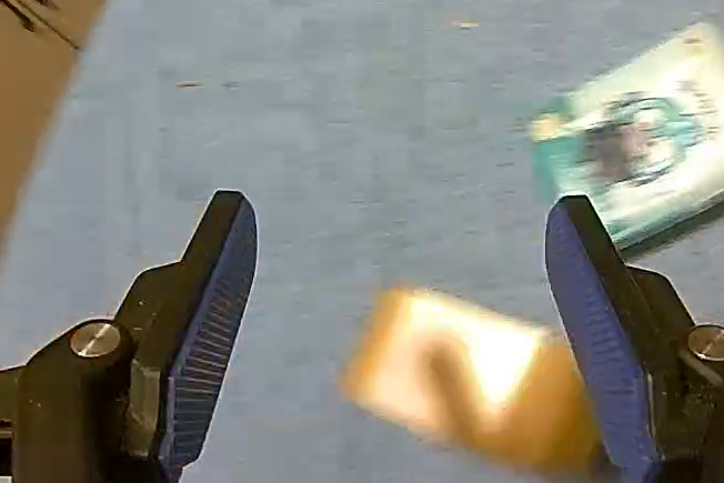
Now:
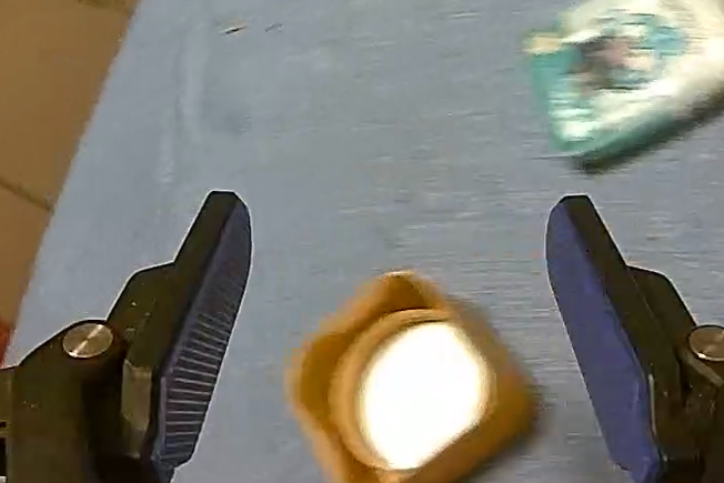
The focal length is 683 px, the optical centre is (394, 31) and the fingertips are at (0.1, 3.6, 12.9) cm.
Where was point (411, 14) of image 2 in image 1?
[388, 80]
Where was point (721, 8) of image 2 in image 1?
out of view
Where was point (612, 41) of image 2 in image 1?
[626, 128]
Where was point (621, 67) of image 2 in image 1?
[636, 157]
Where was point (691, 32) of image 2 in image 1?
[709, 119]
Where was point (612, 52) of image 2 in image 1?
[626, 141]
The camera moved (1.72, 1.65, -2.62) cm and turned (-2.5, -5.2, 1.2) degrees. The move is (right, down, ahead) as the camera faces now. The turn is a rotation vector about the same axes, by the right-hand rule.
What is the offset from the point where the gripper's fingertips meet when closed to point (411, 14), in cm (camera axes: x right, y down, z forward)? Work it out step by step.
In image 1: (388, 80)
Lens distortion: small
With the camera's turn undone = (388, 80) rotated by (2.5, 5.2, -1.2) degrees = (451, 50)
Parallax in x = 451 - 411 = 40 px
Pixels from centre = 451 - 394 = 57 px
Depth = (focal length · move right - pixels from centre · move ahead) / parallax = (683 · 1.72 - 57 · (-2.62)) / 40 = (1174.76 - (-149.34)) / 40 = 1324.1 / 40 = 33.1 cm
Right of the camera = (x - centre x) · depth / focal length = (411 - 394) · 33.1 / 683 = 0.8 cm
Down from the camera = (y - centre y) · depth / focal length = (14 - 31) · 33.1 / 683 = -0.8 cm
From the fingertips = (right, down, depth) - fingertips = (0.8, -0.8, 33.1) - (0.1, 3.6, 12.9) = (0.7, -4.4, 20.2) cm
Between the fingers? no
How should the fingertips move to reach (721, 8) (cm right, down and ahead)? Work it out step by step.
In image 1: out of view, so can't triangulate
Estimated depth ≈ 20.9 cm
Right of the camera ≈ 10.9 cm
Down from the camera ≈ -0.8 cm
From the fingertips = (right, down, depth) - fingertips = (10.9, -0.8, 20.9) - (0.1, 3.6, 12.9) = (10.8, -4.4, 8.0) cm
Between the fingers? no
